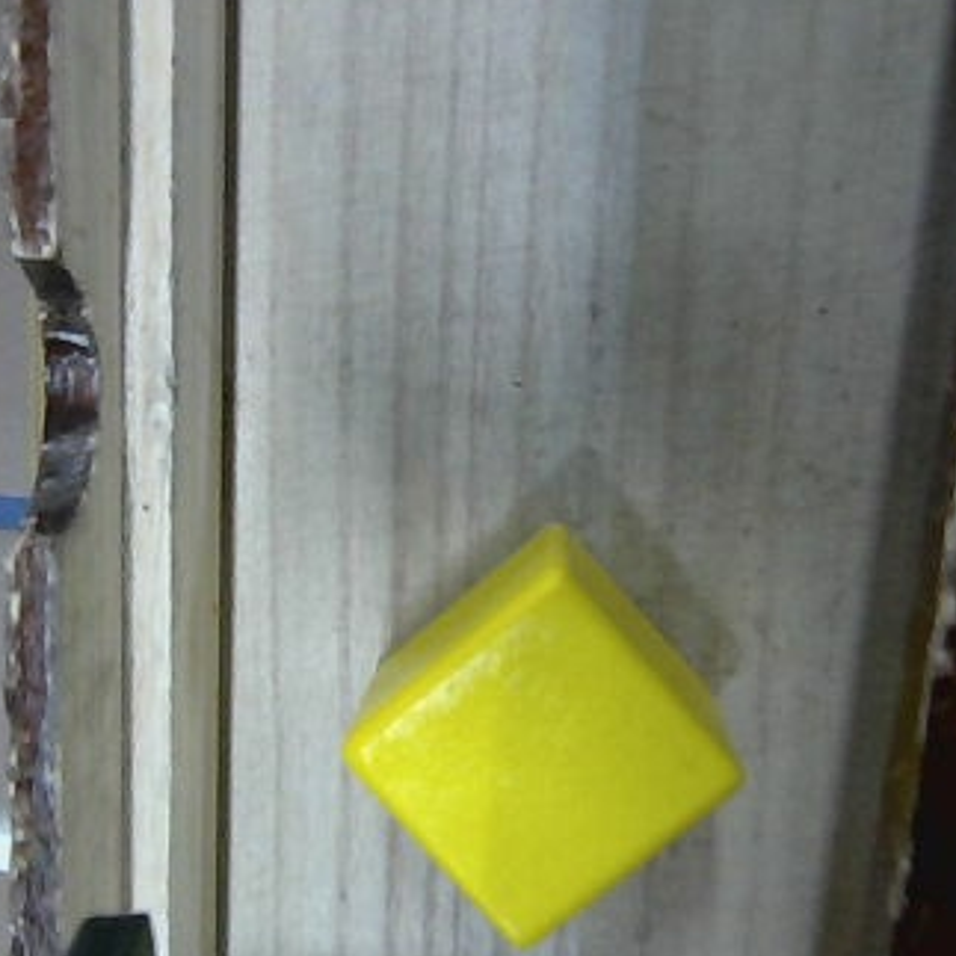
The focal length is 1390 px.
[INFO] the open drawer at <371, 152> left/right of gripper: left
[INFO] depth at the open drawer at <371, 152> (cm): 25.6
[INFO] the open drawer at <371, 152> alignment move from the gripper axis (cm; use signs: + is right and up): [-2.9, 8.1]
